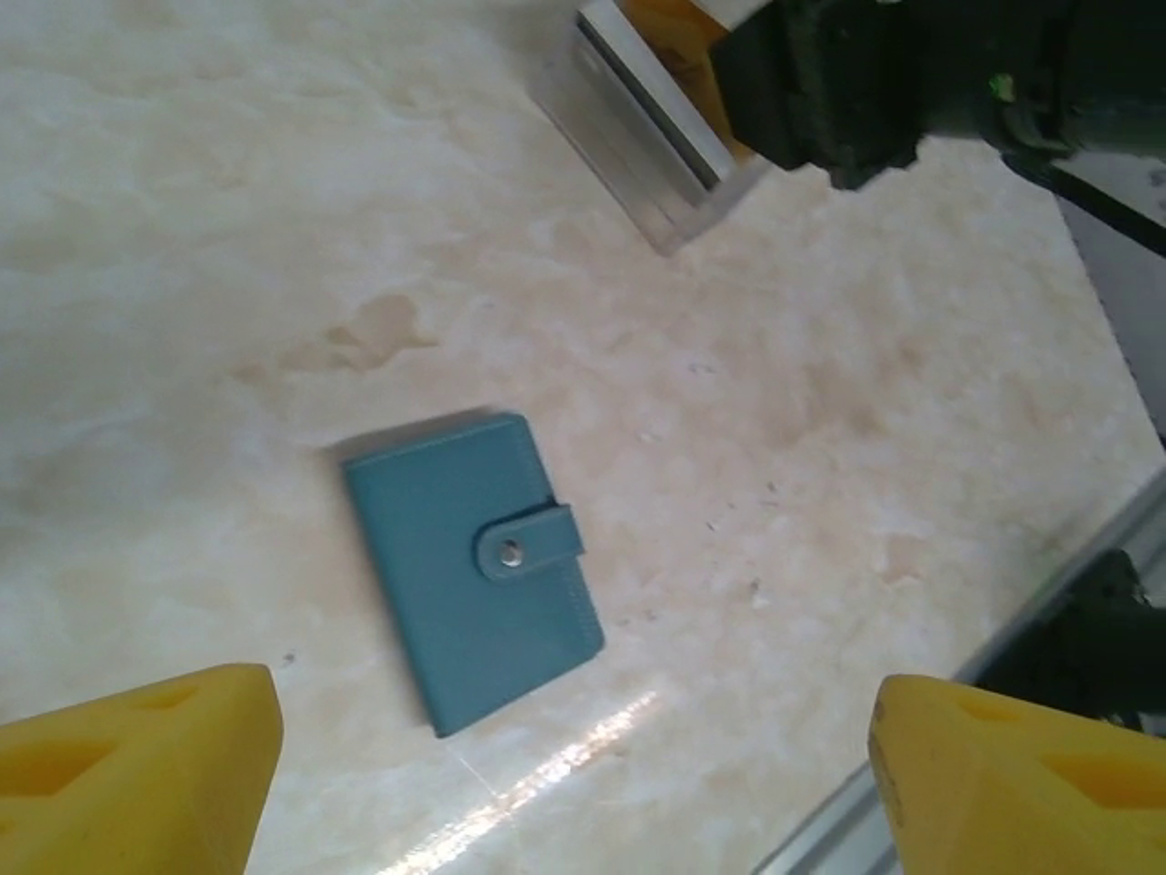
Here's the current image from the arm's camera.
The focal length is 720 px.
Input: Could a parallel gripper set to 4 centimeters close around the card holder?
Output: No
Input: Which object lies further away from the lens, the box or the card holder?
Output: The box
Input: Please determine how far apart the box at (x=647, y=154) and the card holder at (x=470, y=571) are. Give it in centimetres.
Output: 19.4 centimeters
